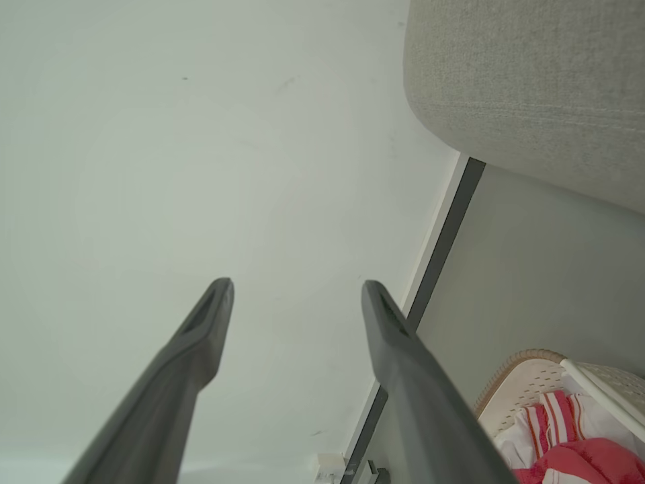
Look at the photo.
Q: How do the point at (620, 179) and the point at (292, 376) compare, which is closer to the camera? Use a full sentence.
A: Checking the point at (620, 179) against the point at (292, 376), the one with less depth is the point at (620, 179).
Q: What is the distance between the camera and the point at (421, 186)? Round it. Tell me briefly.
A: The scene depth at the point at (421, 186) is 71 cm.
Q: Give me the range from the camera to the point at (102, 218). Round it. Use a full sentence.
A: The point at (102, 218) appears at a camera distance of 60 cm.
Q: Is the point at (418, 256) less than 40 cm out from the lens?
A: no
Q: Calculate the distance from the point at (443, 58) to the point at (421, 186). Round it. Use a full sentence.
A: The straight-line distance between the point at (443, 58) and the point at (421, 186) is 43 cm.
